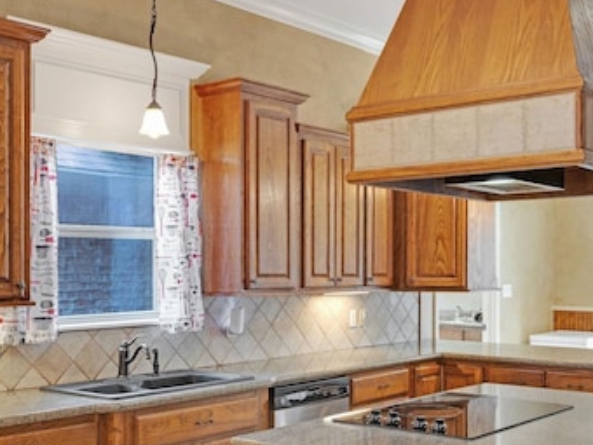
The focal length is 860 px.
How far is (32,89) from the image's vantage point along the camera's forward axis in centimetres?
385

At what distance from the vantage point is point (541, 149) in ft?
7.28

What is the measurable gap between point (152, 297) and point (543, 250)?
4790 millimetres

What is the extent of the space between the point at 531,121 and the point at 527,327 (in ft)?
19.1

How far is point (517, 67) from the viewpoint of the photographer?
228cm

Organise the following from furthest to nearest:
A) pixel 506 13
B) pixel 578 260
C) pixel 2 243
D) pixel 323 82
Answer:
pixel 578 260, pixel 323 82, pixel 2 243, pixel 506 13

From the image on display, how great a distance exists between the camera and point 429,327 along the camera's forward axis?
20.2 ft

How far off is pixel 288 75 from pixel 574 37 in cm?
305

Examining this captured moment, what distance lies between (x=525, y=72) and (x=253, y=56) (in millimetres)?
2862

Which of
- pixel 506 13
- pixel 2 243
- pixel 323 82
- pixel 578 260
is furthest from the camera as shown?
pixel 578 260

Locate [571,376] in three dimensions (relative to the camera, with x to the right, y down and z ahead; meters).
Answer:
(1.54, 0.86, 4.67)

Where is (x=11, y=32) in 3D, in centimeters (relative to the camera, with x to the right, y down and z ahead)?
(-107, -71, 338)

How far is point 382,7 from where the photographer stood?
5.15m

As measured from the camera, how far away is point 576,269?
813cm

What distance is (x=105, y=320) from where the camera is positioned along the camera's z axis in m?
4.17

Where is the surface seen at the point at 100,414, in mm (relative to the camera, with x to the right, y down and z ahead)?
(-769, 757, 3412)

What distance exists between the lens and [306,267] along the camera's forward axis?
475 cm

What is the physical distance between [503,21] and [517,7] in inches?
2.1

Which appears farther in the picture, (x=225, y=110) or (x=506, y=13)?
(x=225, y=110)

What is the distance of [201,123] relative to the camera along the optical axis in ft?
14.9

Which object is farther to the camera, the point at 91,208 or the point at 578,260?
the point at 578,260

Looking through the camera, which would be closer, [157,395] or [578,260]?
[157,395]

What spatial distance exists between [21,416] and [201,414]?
2.78 feet
